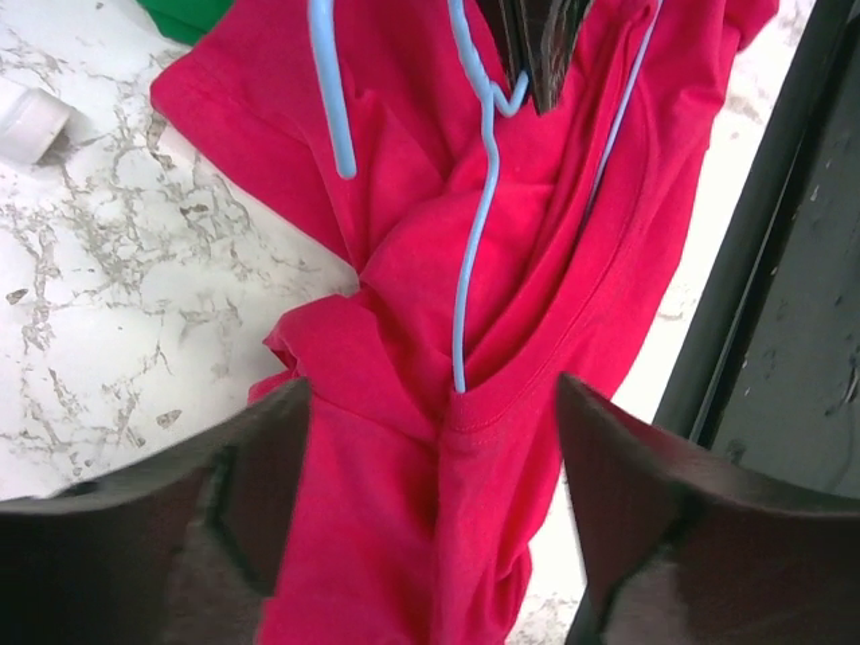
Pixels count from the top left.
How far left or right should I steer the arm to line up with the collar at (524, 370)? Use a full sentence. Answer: Lining my fingers up with the collar at (524, 370) takes a sideways move of 3.9cm right.
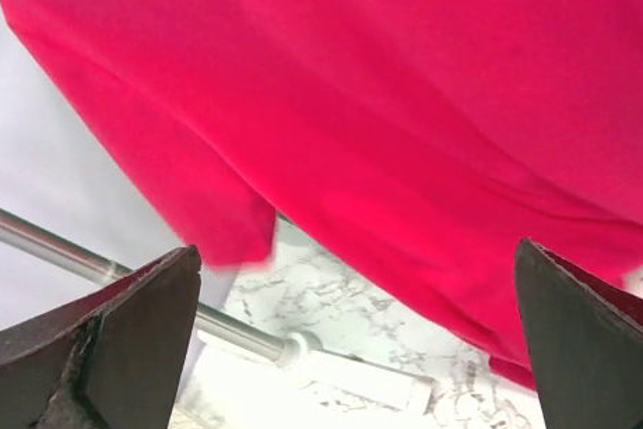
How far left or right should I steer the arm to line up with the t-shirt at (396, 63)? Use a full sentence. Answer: Lining my fingers up with the t-shirt at (396, 63) takes a sideways move of 2.1cm right.
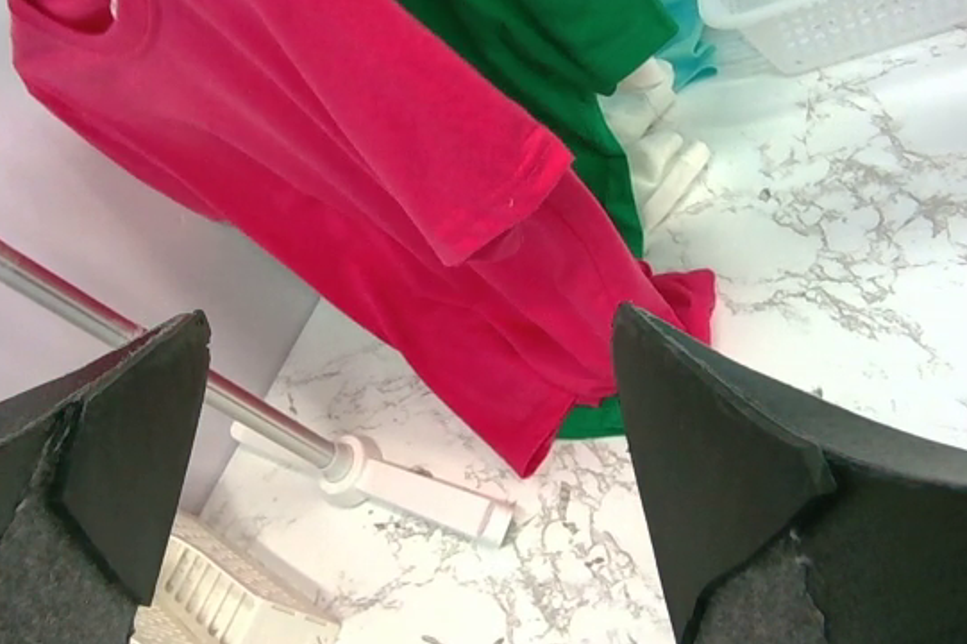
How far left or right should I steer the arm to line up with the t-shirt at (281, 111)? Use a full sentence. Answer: Lining my fingers up with the t-shirt at (281, 111) takes a sideways move of 7.1cm left.
